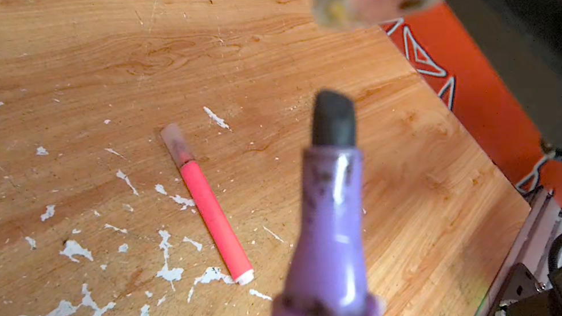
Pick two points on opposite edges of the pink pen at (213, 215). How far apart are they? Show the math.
True span: about 13.5 cm
Edge pixels: (168, 125), (247, 283)
Span in pixels = sqrt((247 - 168)^2 + (283 - 125)^2) = 177 px
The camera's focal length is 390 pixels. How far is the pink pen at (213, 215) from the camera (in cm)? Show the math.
Distance = focal length * true span / span in pixels = 390 * 13.5 / 177 = 29.7 cm
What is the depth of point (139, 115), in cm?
31.7
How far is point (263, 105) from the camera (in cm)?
39.6
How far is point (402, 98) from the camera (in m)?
0.54
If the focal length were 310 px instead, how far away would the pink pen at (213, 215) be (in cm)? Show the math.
Distance = focal length * true span / span in pixels = 310 * 13.5 / 177 = 23.6 cm
